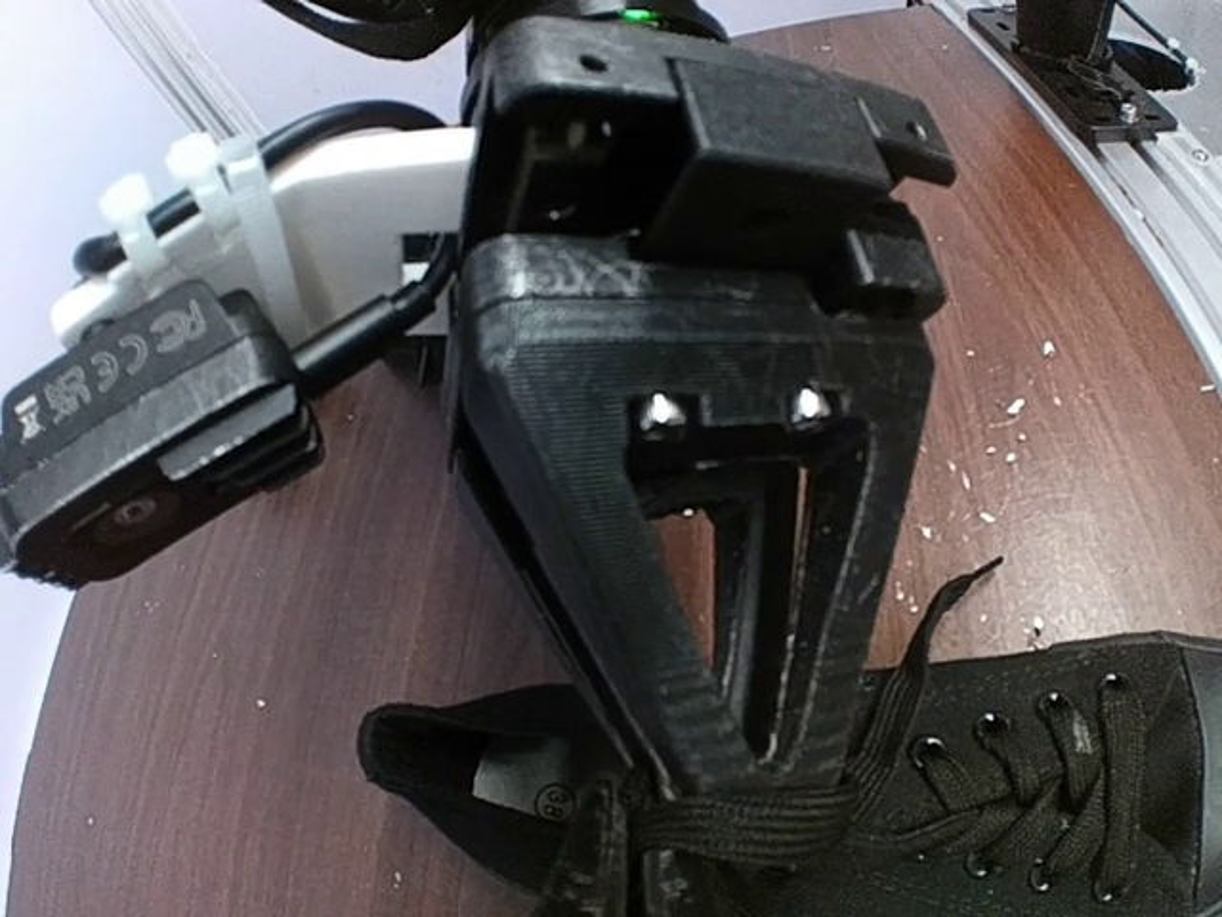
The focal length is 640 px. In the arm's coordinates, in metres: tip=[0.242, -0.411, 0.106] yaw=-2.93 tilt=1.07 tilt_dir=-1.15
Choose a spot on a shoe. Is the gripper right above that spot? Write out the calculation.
Shoe: at (1045, 782)
Going straight down, the gripper lands at: (747, 835)
Error right in the picture ≈ 0.076 m
Error up in the picture ≈ -0.001 m
Picture right, in the arm's axes = (cos(yaw), sin(yaw)) = (cos(-2.93), sin(-2.93)) = (-0.978, -0.210)
Picture up, in the arm's axes = (-sin(yaw), cos(yaw)) = (0.210, -0.978)
Move = error right × picture right + error up × picture up = 0.076 × (-0.978, -0.210) + (-0.001) × (0.210, -0.978) = (-0.075, -0.015) m
Target = tip + move = (0.242, -0.411) + (-0.075, -0.015) = (0.167, -0.426) m
Length of the move = √((-0.075)² + (-0.015)²) = 0.076 m
Lined up (within 0.02 m)? 0.076 ≥ 0.02, so no
